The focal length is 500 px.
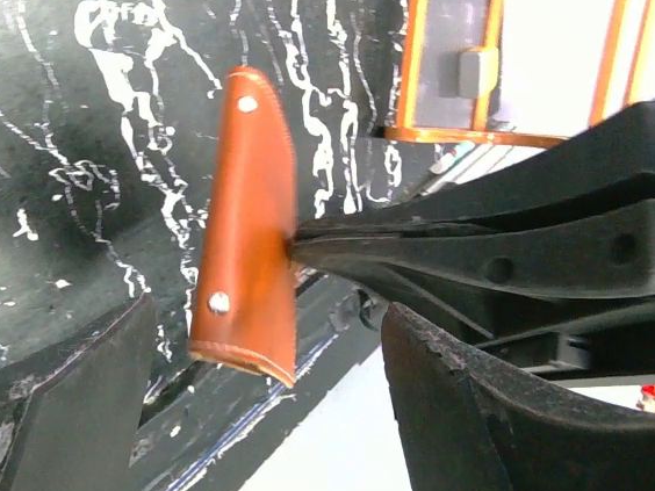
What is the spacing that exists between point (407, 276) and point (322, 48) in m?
0.233

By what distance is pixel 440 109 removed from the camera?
49.8cm

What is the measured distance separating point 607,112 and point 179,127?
0.309m

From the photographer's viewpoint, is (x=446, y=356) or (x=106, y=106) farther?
(x=106, y=106)

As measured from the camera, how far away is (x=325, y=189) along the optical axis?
1.306 ft

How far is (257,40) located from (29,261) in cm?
18.5

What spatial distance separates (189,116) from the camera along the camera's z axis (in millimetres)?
275

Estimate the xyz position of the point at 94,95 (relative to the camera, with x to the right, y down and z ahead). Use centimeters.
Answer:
(-11.0, -7.1, 22.6)

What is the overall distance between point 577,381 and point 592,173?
0.066 meters

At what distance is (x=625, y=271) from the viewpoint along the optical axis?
4.87 inches

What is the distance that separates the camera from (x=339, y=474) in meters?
0.530

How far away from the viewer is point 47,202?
21.8 cm

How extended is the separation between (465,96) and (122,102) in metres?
0.372

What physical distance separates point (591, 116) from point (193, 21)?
294 mm

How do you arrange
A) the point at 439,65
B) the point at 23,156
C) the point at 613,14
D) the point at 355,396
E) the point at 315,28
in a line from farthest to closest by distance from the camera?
1. the point at 355,396
2. the point at 439,65
3. the point at 613,14
4. the point at 315,28
5. the point at 23,156

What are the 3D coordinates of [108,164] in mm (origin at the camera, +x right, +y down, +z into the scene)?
(-109, -41, 240)

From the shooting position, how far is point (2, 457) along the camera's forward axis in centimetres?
6.2

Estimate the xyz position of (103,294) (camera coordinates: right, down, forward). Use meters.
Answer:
(-0.118, 0.026, 0.254)

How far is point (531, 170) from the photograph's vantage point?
15.5 cm

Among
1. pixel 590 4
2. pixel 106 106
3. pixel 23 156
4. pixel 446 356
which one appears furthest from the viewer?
pixel 590 4

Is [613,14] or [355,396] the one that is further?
[355,396]

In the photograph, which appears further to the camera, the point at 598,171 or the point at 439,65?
the point at 439,65

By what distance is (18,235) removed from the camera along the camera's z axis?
211 mm
